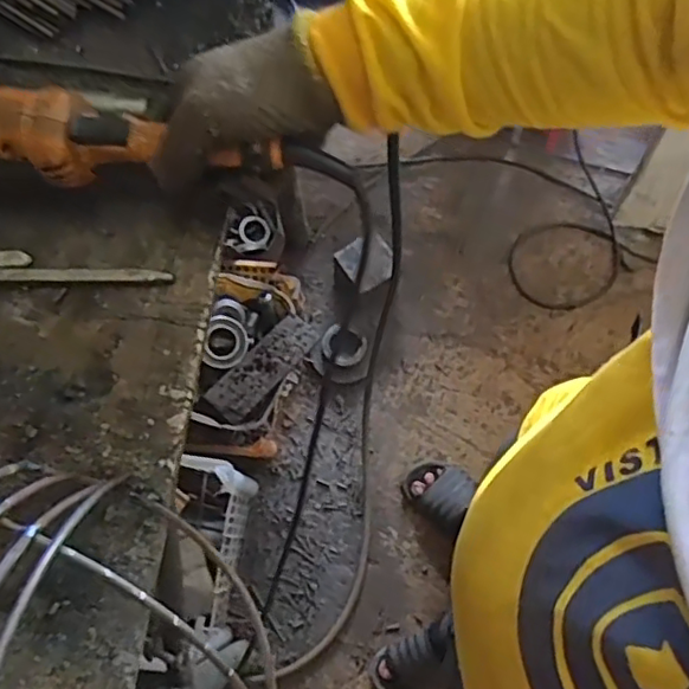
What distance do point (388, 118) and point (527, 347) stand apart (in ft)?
3.339

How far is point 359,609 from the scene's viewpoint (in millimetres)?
1234

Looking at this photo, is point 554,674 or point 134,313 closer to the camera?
point 554,674

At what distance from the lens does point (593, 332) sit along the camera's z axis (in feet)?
4.491

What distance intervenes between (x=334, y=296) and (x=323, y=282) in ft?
0.243

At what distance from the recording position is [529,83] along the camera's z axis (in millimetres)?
364

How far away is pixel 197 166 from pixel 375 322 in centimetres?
94.4

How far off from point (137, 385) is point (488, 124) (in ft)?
0.892

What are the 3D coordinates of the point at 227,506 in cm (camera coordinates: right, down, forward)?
(-18.9, 26.1, 110.3)

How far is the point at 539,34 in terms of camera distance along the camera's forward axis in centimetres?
34.3

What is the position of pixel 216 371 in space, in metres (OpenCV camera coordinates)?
(-0.216, 0.045, 1.146)

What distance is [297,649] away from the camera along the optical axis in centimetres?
120.1

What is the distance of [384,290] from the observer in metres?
1.325

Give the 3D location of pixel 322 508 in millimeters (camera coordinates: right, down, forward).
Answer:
(-41, 306, 1273)

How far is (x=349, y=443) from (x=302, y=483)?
11.7 centimetres

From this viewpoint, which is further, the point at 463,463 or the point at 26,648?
the point at 463,463

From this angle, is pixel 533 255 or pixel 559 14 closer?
pixel 559 14

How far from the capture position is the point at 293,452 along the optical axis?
50.67 inches

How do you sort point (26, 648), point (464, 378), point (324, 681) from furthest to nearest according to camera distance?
point (464, 378), point (324, 681), point (26, 648)

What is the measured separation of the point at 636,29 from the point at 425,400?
40.75 inches

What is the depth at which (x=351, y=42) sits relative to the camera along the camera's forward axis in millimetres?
376

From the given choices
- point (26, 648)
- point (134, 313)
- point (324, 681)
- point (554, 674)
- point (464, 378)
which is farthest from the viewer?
point (464, 378)

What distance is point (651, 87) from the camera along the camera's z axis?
0.346m
